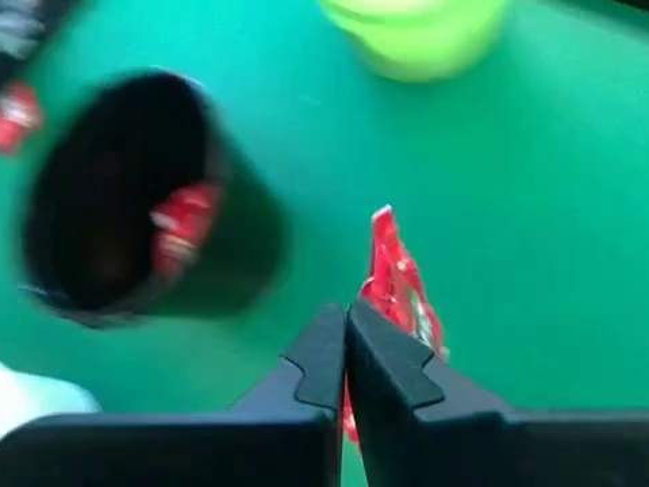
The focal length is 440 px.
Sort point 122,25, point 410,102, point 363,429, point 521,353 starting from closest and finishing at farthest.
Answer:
point 363,429 < point 521,353 < point 410,102 < point 122,25

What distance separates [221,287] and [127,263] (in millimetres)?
106

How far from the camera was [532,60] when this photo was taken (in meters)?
0.291

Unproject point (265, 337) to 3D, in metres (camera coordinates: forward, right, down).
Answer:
(0.298, -0.041, 0.064)

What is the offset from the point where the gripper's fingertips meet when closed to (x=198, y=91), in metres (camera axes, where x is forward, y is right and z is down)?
(0.115, -0.072, -0.097)

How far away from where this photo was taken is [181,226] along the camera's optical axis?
1.052 ft

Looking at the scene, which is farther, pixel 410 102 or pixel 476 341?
pixel 410 102

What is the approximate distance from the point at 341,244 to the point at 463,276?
8.2cm

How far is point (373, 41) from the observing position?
0.277m

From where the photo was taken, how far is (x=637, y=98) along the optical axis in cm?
26.1

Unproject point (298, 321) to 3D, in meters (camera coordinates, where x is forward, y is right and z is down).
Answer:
(0.294, -0.018, 0.052)

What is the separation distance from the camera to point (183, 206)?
32.5cm

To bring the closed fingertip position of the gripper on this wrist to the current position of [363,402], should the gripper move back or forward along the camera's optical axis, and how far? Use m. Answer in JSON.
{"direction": "back", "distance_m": 0.027}

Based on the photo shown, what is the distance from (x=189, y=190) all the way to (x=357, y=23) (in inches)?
6.70

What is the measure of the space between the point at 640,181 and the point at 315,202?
0.637 feet

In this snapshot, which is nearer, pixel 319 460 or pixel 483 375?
pixel 319 460

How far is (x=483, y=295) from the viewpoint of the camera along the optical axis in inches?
10.15

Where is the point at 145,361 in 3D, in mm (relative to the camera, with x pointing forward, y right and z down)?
(327, -137, 90)

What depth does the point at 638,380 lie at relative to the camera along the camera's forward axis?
8.68 inches

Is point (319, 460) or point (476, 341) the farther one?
point (476, 341)

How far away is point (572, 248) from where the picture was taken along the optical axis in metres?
0.249

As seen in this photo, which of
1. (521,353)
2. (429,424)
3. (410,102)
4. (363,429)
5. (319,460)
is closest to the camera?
(319,460)

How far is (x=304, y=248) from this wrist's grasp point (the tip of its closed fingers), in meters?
0.201

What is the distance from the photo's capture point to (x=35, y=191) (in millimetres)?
263

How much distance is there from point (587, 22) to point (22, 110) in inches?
21.59

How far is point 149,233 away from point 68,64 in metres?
0.296

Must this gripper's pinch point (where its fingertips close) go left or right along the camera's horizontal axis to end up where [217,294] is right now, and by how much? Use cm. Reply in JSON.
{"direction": "left", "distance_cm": 6.9}
